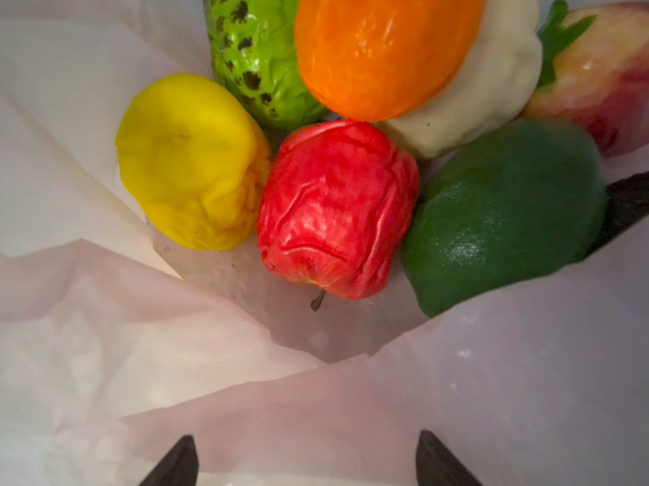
sideways + vertical offset from gripper axis to the red fruit at (341,190)
(Unit: centimetres) right 1.7cm; up 6.1cm
How far is the red fruit at (341,190) beyond where the jaws currently end, along the gripper axis? (Unit: centimetres) 5.8cm
